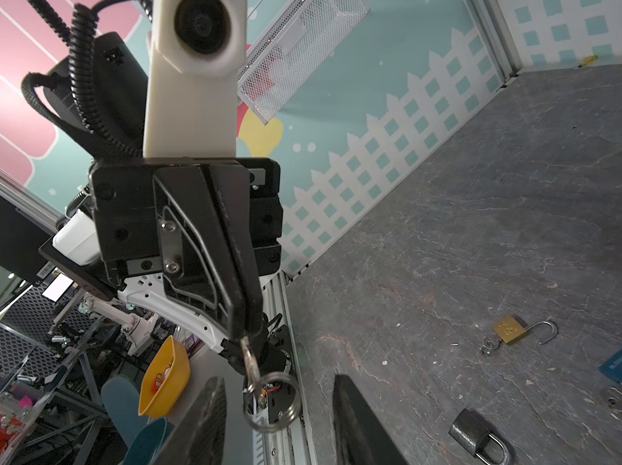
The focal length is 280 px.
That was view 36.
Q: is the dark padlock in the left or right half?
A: right
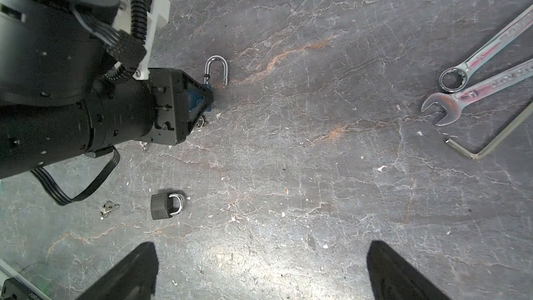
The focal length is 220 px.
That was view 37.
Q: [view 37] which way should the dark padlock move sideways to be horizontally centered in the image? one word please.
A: right
